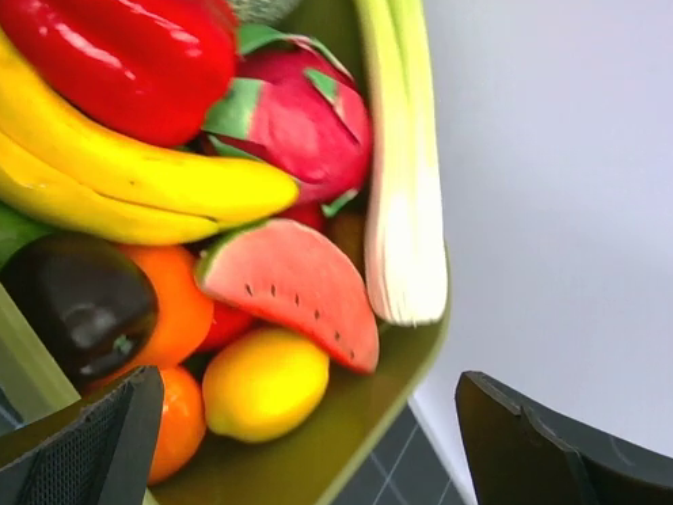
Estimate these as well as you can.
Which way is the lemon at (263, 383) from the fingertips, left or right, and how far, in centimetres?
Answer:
For the fingers to line up with the lemon at (263, 383), the hand should shift 3.0 centimetres left.
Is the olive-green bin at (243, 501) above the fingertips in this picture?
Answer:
No.
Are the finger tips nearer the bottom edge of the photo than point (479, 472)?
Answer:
No.
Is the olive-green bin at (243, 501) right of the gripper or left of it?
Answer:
Horizontally, the olive-green bin at (243, 501) is offset from the gripper to the left.
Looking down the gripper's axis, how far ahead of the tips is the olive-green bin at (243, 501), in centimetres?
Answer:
Depth-wise, along the approach, the olive-green bin at (243, 501) lies in front of the fingers by 2.7 centimetres.
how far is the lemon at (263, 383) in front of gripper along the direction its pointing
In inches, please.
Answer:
For the fingertips to be even with the lemon at (263, 383), the arm must advance 3.7 inches.
